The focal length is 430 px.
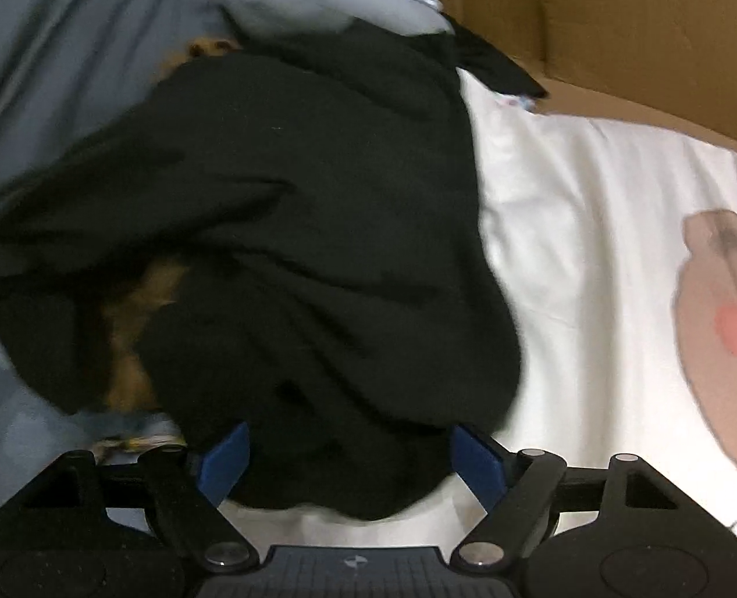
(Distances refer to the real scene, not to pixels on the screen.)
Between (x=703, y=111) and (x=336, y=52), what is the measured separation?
1.289ft

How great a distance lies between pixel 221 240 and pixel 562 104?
402 millimetres

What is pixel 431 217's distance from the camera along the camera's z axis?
0.238m

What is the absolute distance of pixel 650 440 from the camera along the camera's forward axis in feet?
0.555

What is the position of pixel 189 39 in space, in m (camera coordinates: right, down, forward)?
(-0.181, -0.272, 0.360)

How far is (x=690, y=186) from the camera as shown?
0.846 ft

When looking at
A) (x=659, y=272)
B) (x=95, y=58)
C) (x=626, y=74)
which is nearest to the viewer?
(x=659, y=272)

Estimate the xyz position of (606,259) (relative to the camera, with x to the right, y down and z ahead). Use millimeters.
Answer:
(149, -27, 242)

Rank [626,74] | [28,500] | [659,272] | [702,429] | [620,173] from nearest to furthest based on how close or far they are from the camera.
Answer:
1. [28,500]
2. [702,429]
3. [659,272]
4. [620,173]
5. [626,74]

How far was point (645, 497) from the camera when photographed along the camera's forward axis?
7.1 cm

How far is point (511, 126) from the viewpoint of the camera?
1.091ft

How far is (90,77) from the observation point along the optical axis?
33.9 centimetres

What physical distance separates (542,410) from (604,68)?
17.36 inches

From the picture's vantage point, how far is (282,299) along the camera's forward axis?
186mm

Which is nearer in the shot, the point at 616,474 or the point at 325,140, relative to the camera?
the point at 616,474

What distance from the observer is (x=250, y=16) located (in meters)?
0.361

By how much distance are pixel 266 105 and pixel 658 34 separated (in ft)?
1.365

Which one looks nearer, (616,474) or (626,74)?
(616,474)

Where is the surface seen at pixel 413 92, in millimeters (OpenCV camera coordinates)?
(35, -161, 309)

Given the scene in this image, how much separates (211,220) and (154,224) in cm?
2.8

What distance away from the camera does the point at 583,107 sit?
1.310 feet

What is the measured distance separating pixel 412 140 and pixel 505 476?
0.847 feet

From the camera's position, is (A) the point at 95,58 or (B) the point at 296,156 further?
(A) the point at 95,58
